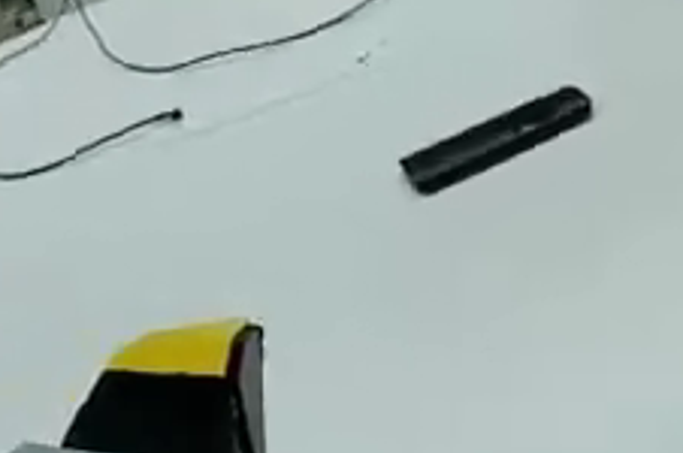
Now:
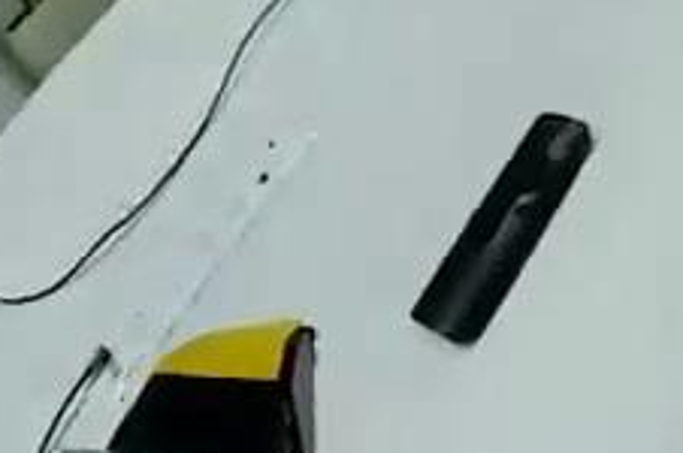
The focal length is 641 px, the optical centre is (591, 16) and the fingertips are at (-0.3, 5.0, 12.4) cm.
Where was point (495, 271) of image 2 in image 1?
[477, 159]
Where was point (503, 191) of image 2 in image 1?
[510, 118]
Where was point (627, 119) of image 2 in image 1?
[631, 109]
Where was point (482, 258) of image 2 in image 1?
[472, 148]
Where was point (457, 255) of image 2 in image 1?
[456, 141]
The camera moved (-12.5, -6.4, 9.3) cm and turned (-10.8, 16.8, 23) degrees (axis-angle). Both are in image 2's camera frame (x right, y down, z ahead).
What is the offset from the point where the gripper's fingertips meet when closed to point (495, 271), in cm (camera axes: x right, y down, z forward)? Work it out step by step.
Same point in image 1: (477, 159)
Lens distortion: large, but it has little effect on this depth
Without the rotation = (477, 159) rotated by (10.8, -16.8, -23) degrees = (326, 119)
Shift in x = 326 - 495 = -169 px
Pixels from centre = 326 - 591 = -265 px
Depth = (focal length * move right - pixels from centre * move ahead) / shift = (641 * (-12.5) - (-265) * 9.3) / (-169) = (-8012.5 - (-2464.5)) / (-169) = -5548 / (-169) = 32.8 cm
Right of the camera ≈ -5.2 cm
Down from the camera ≈ 13.9 cm
From the fingertips = (right, down, depth) - fingertips = (-5.2, 13.9, 32.8) - (-0.3, 5.0, 12.4) = (-4.9, 8.9, 20.4) cm
Would closing now pinch that exact spot? no
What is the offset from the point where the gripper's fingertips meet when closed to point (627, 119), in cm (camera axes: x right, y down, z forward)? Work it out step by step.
Same point in image 1: (631, 109)
Lens distortion: small
Without the rotation = (631, 109) rotated by (10.8, -16.8, -23) degrees = (455, 5)
Shift in x = 455 - 627 = -172 px
Pixels from centre = 455 - 591 = -136 px
Depth = (focal length * move right - pixels from centre * move ahead) / shift = (641 * (-12.5) - (-136) * 9.3) / (-172) = (-8012.5 - (-1264.8)) / (-172) = -6747.7 / (-172) = 39.2 cm
Right of the camera = (x - centre x) * depth / focal length = (627 - 591) * 39.2 / 641 = 2.2 cm
Down from the camera = (y - centre y) * depth / focal length = (119 - 16) * 39.2 / 641 = 6.3 cm
From the fingertips = (right, down, depth) - fingertips = (2.2, 6.3, 39.2) - (-0.3, 5.0, 12.4) = (2.5, 1.3, 26.8) cm
Would closing now pinch that exact spot? no
